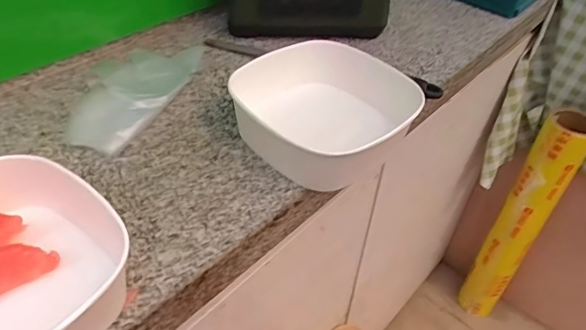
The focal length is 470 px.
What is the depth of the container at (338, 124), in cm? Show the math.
Opposite edges: (246, 63), (388, 156)
Physical size: about 17.1 cm
Size in the image = sqrt((388 - 246)^2 + (156 - 63)^2) = 170 px
Depth = focal length * physical size / size in the image = 470 * 17.1 / 170 = 47.3 cm
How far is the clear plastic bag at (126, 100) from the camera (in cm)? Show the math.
Opposite edges: (199, 45), (101, 152)
Physical size: about 15.7 cm
Size in the image = sqrt((199 - 101)^2 + (152 - 45)^2) = 145 px
Depth = focal length * physical size / size in the image = 470 * 15.7 / 145 = 50.9 cm
